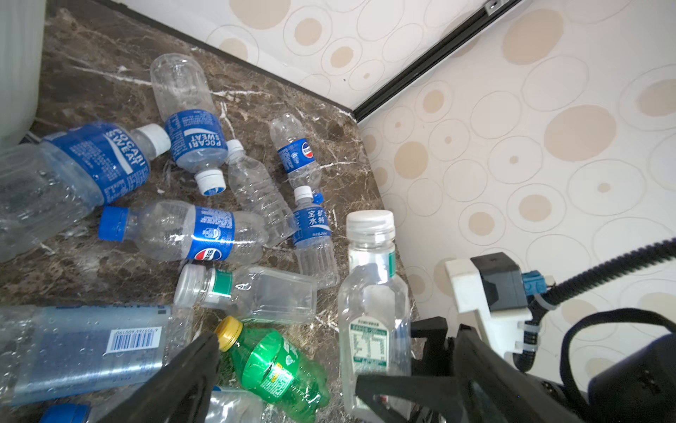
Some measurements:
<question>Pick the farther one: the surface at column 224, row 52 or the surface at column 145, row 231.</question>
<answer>The surface at column 224, row 52, by depth.</answer>
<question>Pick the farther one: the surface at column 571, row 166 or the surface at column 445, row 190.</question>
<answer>The surface at column 445, row 190, by depth.</answer>
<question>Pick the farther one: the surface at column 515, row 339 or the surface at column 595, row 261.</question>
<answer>The surface at column 595, row 261, by depth.</answer>
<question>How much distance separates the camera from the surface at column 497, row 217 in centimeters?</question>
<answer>About 57.7 centimeters from the camera.</answer>
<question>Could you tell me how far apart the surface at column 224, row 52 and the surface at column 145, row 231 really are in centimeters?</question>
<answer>37.4 centimeters or so.</answer>
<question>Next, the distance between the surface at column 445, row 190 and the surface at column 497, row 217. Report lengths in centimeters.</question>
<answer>Just about 13.7 centimeters.</answer>
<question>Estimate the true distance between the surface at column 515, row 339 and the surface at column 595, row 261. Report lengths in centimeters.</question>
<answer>Looks like 50.7 centimeters.</answer>
